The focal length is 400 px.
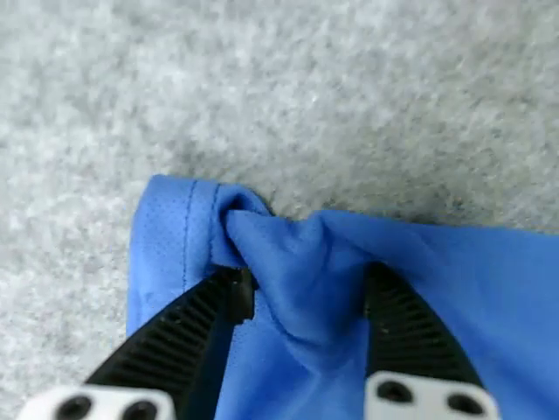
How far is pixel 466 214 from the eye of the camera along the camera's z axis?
0.111 metres

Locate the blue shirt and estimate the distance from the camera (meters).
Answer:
(297,263), 0.107 meters

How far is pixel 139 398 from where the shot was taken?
7.3 cm

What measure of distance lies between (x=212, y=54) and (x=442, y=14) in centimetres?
5.4

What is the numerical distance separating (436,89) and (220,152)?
5.6cm

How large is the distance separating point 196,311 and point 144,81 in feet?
0.190

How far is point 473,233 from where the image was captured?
4.33 inches

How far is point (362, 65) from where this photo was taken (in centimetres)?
9.6

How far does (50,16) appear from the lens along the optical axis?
3.57 inches

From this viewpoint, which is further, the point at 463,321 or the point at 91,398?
the point at 463,321

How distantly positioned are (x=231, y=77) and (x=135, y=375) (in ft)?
0.229

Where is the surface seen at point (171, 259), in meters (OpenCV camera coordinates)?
(-0.026, 0.014, 0.104)

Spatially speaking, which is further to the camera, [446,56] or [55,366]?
[55,366]

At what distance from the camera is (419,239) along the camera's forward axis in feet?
0.356

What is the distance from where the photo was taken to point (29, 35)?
9.2 centimetres

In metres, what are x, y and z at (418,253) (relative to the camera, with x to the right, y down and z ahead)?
(0.041, 0.013, 0.109)

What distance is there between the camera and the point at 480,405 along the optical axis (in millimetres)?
71
